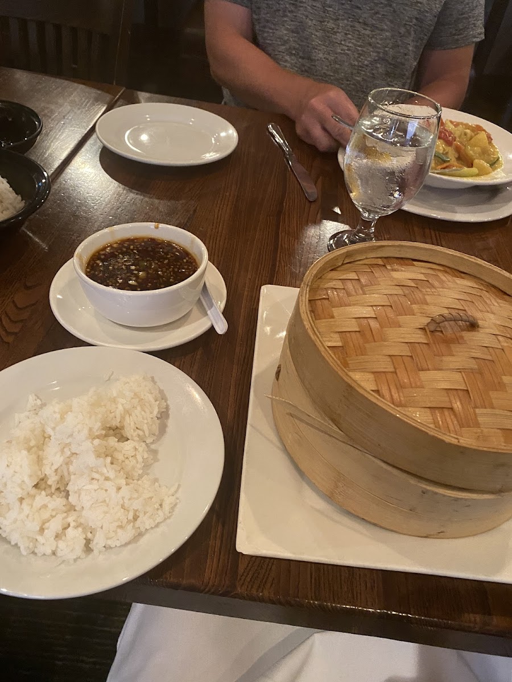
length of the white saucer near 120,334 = 14.2 centimeters.
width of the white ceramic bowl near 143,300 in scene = 11.0 centimeters.
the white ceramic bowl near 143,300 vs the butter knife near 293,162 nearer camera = The white ceramic bowl.
